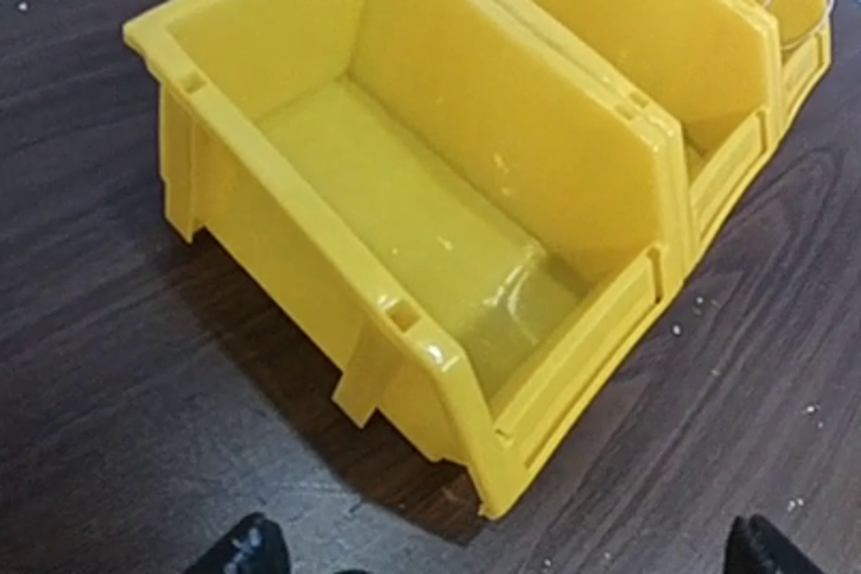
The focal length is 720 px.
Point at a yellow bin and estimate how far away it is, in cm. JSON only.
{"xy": [452, 206], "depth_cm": 29.1}
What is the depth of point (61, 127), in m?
0.253
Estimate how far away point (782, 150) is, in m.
0.400
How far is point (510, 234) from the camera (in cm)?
29.2
